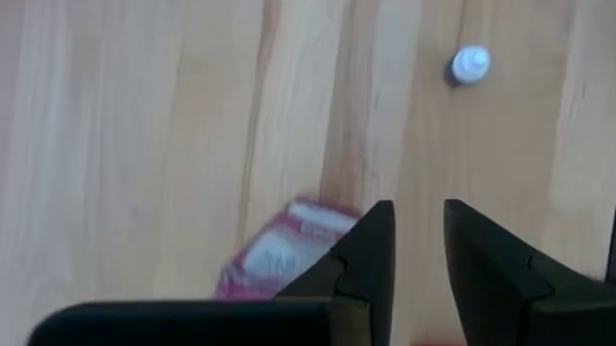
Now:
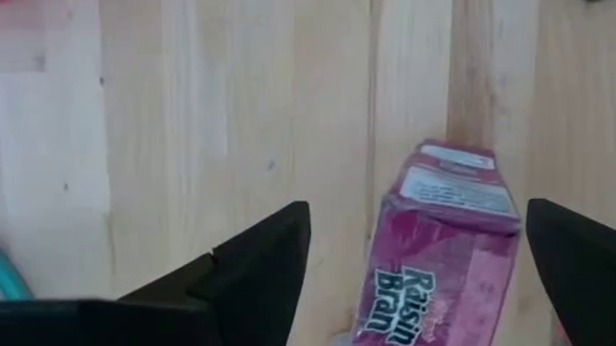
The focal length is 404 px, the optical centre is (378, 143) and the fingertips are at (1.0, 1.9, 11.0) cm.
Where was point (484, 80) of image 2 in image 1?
[359, 145]
